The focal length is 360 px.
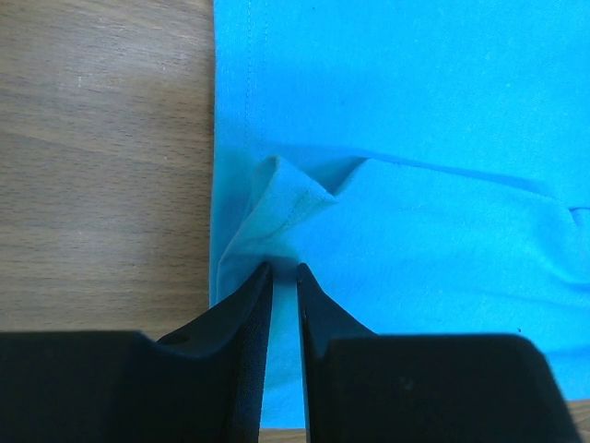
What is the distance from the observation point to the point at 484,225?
0.553 feet

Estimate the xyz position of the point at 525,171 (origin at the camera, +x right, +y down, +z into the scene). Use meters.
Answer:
(0.107, -0.026, 0.167)

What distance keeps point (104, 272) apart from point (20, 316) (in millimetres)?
35

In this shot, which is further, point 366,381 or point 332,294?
point 332,294

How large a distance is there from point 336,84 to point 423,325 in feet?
0.40

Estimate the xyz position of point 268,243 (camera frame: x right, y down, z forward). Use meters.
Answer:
(-0.011, 0.007, 0.144)

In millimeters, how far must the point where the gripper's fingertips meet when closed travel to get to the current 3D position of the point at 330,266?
22

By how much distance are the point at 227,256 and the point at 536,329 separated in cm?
17.6

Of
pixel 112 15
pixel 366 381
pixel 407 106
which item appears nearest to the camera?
pixel 366 381

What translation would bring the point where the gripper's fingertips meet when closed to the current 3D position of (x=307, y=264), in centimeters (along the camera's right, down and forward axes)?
(1.1, -0.3, 0.3)

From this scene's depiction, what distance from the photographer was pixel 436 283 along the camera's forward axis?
0.17 m

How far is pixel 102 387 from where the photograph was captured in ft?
0.10

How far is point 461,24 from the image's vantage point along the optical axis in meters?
0.14

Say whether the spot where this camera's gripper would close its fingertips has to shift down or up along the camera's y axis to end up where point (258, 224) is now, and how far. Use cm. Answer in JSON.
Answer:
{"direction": "up", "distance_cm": 1.9}

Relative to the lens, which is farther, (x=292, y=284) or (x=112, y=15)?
(x=292, y=284)

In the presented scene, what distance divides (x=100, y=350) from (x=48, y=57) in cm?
12.0

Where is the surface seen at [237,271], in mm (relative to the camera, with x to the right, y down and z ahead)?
(-24, 18, 145)

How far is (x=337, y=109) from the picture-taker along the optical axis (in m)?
0.14

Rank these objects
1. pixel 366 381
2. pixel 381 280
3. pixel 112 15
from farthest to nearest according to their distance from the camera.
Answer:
pixel 381 280 > pixel 112 15 > pixel 366 381

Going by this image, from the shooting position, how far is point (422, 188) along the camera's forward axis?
15.4cm

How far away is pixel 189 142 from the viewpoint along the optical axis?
131mm

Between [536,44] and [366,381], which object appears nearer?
[366,381]

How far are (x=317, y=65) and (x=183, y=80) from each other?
48mm

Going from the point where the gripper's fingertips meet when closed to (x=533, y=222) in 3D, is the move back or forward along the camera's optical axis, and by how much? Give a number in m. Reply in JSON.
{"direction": "forward", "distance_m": 0.025}

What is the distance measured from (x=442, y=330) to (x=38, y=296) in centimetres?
18.0

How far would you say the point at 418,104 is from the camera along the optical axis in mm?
145

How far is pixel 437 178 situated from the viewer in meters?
0.15
